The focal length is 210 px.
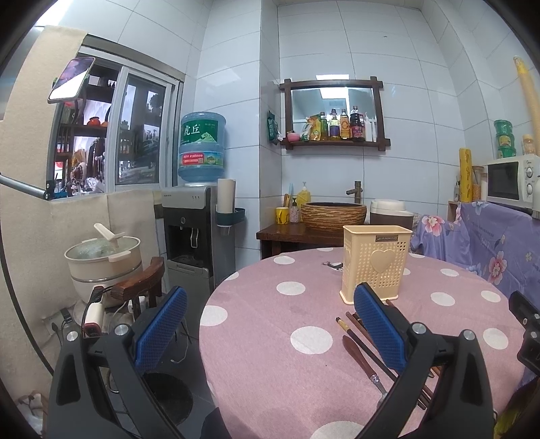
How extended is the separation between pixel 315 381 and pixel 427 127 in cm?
165.5

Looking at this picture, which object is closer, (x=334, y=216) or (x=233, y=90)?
(x=334, y=216)

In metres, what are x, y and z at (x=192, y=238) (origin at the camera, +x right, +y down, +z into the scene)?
(-0.412, 0.062, 1.036)

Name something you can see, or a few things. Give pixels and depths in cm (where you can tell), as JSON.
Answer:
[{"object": "brown-handled utensil", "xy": [358, 358], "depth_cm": 23.5}, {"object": "water dispenser", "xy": [192, 216]}, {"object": "cream pot", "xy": [103, 260], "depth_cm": 42.6}]

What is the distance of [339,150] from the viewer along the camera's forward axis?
4.353 feet

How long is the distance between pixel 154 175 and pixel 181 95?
581 millimetres

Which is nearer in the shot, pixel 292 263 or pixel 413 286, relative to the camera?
pixel 413 286

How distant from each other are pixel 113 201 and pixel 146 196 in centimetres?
22.1

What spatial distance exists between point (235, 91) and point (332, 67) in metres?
0.811

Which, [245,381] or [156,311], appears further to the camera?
[245,381]

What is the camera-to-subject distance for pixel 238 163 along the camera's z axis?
1.164m

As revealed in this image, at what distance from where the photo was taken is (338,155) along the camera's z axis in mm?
1338

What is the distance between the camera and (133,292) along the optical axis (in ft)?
1.354

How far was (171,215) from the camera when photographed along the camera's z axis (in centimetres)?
102.8

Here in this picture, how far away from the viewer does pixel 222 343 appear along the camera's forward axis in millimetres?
285

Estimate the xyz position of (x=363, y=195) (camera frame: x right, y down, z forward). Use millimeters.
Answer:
(649, -216, 1327)

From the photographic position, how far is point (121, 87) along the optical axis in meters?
0.669

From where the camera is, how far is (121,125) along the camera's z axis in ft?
2.509
